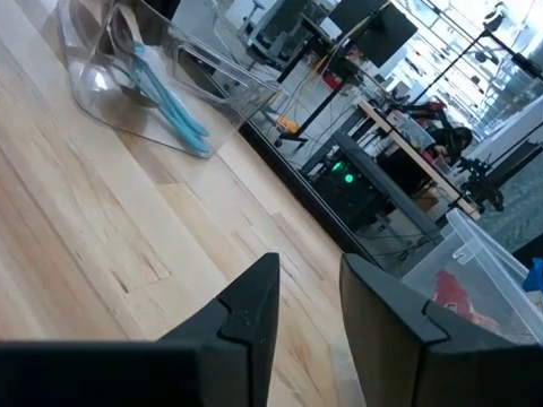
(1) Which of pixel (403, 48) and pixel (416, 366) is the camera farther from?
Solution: pixel (403, 48)
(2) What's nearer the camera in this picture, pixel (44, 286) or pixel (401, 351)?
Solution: pixel (401, 351)
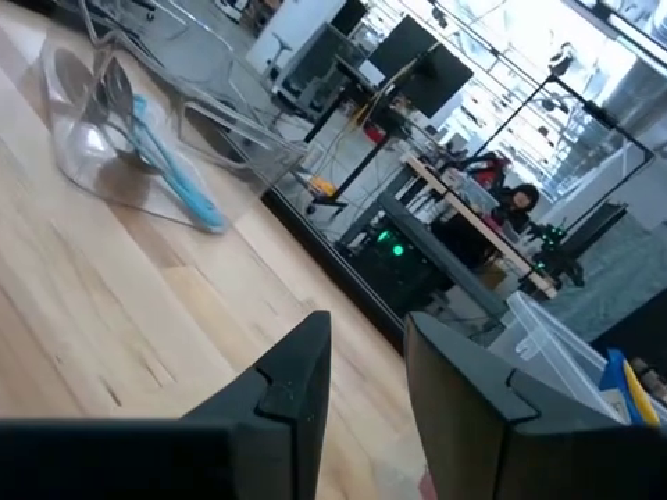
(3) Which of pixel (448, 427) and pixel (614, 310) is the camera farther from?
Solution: pixel (614, 310)
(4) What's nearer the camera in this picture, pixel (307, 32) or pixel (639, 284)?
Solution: pixel (307, 32)
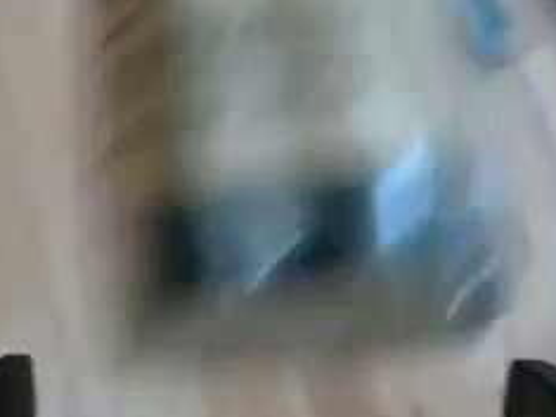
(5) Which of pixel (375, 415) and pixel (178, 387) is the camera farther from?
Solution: pixel (375, 415)
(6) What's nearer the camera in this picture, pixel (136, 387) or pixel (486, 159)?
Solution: pixel (136, 387)
